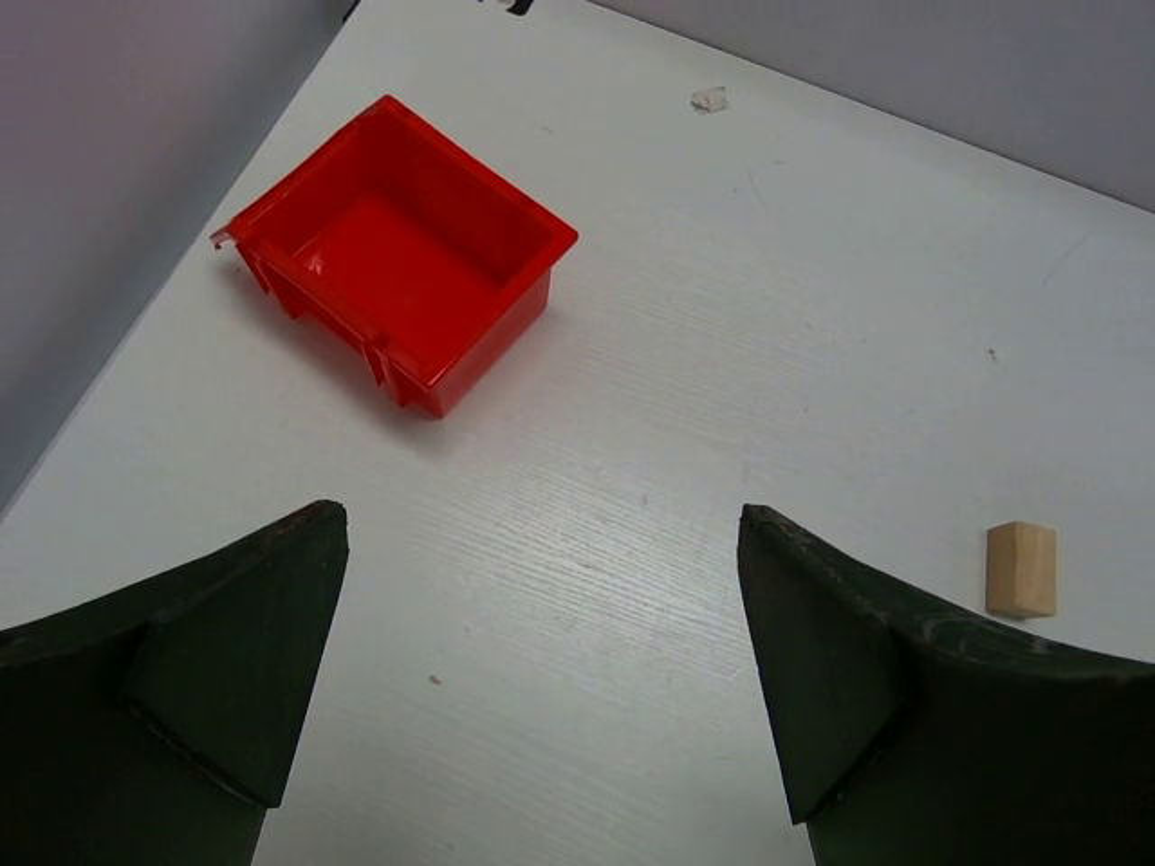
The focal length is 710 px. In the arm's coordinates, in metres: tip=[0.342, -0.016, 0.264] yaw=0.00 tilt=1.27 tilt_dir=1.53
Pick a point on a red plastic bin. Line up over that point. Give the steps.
Red plastic bin: pixel (406, 253)
Going straight down, the gripper lands at: (496, 643)
Error right in the picture ≈ -0.066 m
Error up in the picture ≈ 0.238 m
Picture right, in the arm's axes = (cos(yaw), sin(yaw)) = (cos(0.00), sin(0.00)) = (1.000, 0.000)
Picture up, in the arm's axes = (-sin(yaw), cos(yaw)) = (0.000, 1.000)
Move = error right × picture right + error up × picture up = -0.066 × (1.000, 0.000) + 0.238 × (0.000, 1.000) = (-0.066, 0.238) m
New position = tip + move = (0.342, -0.016) + (-0.066, 0.238) = (0.276, 0.222) m
Distance to move = √((-0.066)² + 0.238²) = 0.247 m
Lined up to begin with (within 0.02 m)? 0.247 ≥ 0.02, so no
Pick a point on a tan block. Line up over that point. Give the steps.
Tan block: pixel (1024, 569)
Going straight down, the gripper lands at: (496, 643)
Error right in the picture ≈ 0.292 m
Error up in the picture ≈ 0.040 m
Picture right, in the arm's axes = (cos(yaw), sin(yaw)) = (cos(0.00), sin(0.00)) = (1.000, 0.000)
Picture up, in the arm's axes = (-sin(yaw), cos(yaw)) = (0.000, 1.000)
Move = error right × picture right + error up × picture up = 0.292 × (1.000, 0.000) + 0.040 × (0.000, 1.000) = (0.292, 0.040) m
New position = tip + move = (0.342, -0.016) + (0.292, 0.040) = (0.634, 0.024) m
Distance to move = √(0.292² + 0.040²) = 0.295 m
Lined up to begin with (within 0.02 m)? 0.295 ≥ 0.02, so no
